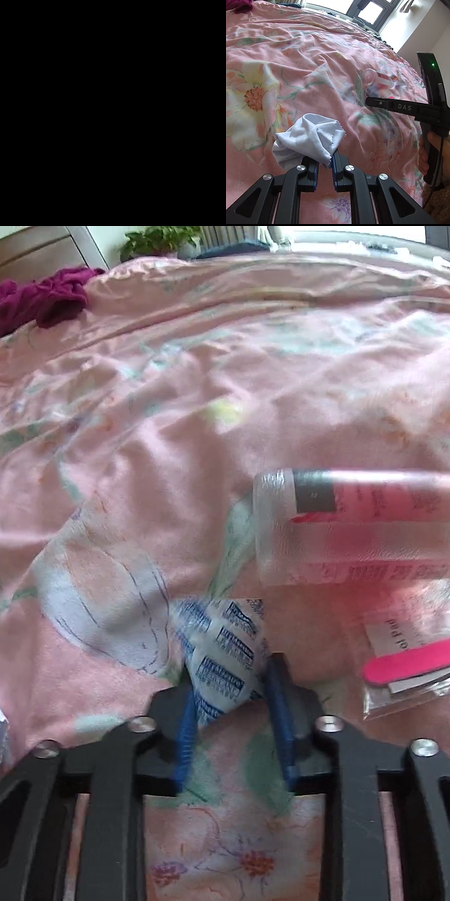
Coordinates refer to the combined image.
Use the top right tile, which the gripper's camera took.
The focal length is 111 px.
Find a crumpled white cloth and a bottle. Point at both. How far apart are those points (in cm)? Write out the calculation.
Crumpled white cloth: at (312, 134), depth ≈ 9.4 cm
Bottle: at (377, 81), depth ≈ 21.9 cm
Difference across the image ≈ 16.2 cm
Depth difference = 21.9 − 9.4 = 12.5 cm
Distance = √(difference across the image² + depth difference²) = √(16.2² + 12.5²) = 20.5 cm
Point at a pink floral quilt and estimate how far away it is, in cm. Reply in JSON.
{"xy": [269, 46], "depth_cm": 18.8}
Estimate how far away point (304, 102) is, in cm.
14.9
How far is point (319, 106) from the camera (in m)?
0.15
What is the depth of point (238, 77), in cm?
11.5
